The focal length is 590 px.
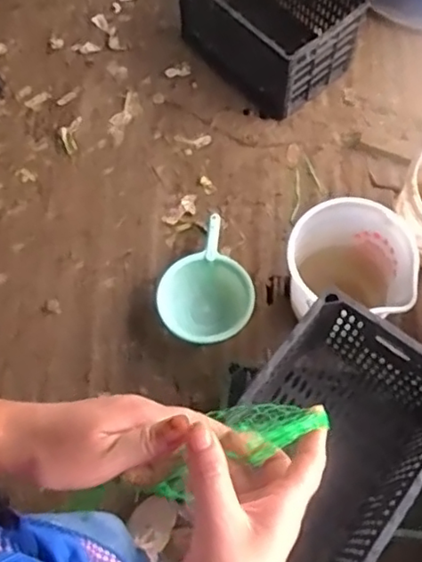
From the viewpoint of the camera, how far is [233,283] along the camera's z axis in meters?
1.419

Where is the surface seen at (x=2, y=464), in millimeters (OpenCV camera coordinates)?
(-118, 105, 337)

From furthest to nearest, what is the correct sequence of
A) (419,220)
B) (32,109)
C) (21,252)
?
(32,109), (21,252), (419,220)

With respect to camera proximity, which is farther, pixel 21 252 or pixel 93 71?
pixel 93 71

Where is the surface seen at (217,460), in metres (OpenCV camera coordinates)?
(0.004, 0.097, 0.315)

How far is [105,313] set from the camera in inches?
58.57

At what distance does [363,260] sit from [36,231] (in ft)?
2.747

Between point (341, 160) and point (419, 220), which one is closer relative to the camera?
point (419, 220)

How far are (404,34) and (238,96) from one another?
2.008 feet

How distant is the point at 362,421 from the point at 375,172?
2.654ft

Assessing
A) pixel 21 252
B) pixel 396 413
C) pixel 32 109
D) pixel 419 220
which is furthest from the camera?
pixel 32 109

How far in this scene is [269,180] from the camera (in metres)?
1.601

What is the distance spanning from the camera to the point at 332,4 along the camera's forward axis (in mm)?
1712

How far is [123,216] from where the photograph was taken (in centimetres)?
159.8

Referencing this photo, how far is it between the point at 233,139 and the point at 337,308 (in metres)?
0.812

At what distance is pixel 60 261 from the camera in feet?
5.074

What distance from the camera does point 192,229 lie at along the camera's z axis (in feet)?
5.113

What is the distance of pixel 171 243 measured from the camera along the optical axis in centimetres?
154.8

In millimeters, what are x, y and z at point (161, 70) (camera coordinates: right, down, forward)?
(-141, -608, 1793)

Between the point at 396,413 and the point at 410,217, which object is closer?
the point at 396,413

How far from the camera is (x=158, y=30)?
6.092 feet

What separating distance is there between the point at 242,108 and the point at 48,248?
2.182 ft

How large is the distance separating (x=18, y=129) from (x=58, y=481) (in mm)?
1544
